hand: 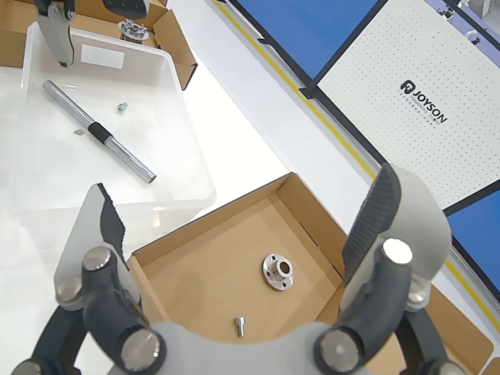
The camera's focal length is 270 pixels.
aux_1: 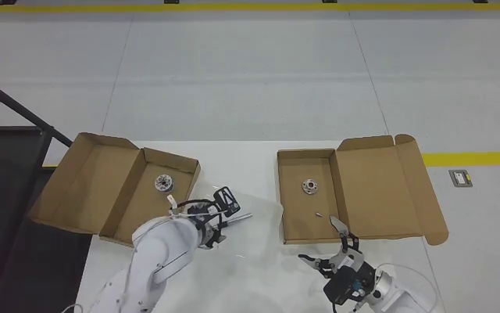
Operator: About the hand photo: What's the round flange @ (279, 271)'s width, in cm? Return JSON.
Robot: {"value_cm": 4.6}
